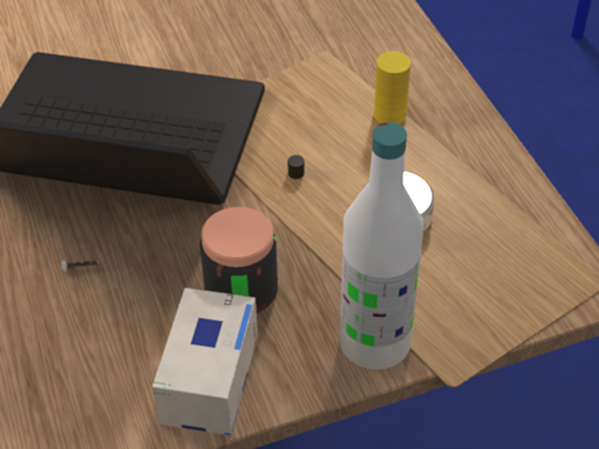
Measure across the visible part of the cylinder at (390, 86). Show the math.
Real size: about 4.1 cm
Opposite edges: (375, 86), (408, 88)
Size in pixels = sqrt((408 - 375)^2 + (88 - 86)^2) = 33 px
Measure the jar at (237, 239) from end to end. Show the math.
Real size: about 9.4 cm
Opposite edges: (236, 207), (239, 294)
Size in pixels = sqrt((239 - 236)^2 + (294 - 207)^2) = 87 px
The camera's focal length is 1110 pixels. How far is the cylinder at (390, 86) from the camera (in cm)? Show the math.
Depth = focal length * real size / size in pixels = 1110 * 4.1 / 33 = 137.9 cm
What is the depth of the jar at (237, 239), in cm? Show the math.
Depth = focal length * real size / size in pixels = 1110 * 9.4 / 87 = 119.9 cm
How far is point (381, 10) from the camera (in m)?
1.585
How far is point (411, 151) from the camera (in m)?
1.385
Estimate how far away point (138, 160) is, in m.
1.182
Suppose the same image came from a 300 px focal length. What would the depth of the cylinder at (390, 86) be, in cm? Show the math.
Depth = focal length * real size / size in pixels = 300 * 4.1 / 33 = 37.3 cm
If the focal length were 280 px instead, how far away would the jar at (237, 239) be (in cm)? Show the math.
Depth = focal length * real size / size in pixels = 280 * 9.4 / 87 = 30.3 cm
